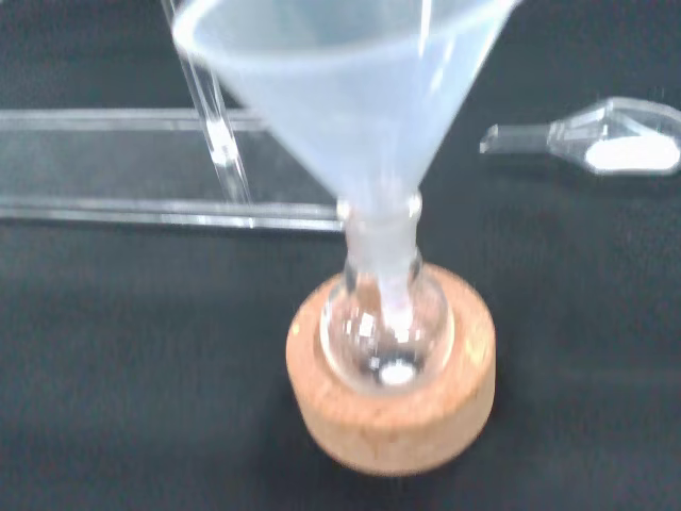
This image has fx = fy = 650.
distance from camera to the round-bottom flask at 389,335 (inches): 9
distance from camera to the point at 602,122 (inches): 13
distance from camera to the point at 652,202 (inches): 12
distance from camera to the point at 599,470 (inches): 9
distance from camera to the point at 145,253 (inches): 13
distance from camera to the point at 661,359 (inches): 10
